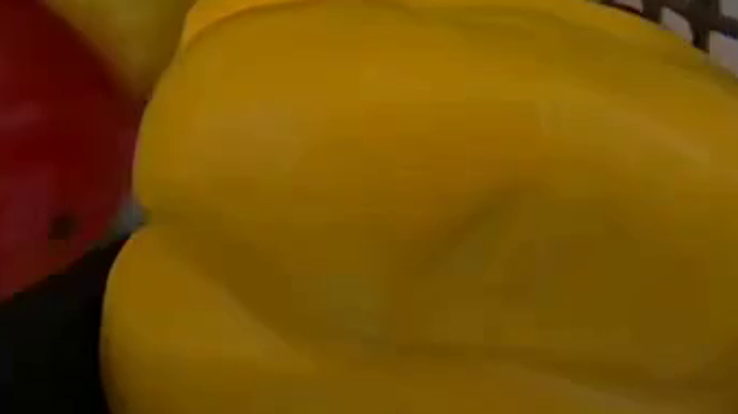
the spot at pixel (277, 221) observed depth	65 millimetres
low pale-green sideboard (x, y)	low pale-green sideboard not found
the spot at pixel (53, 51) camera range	150 millimetres
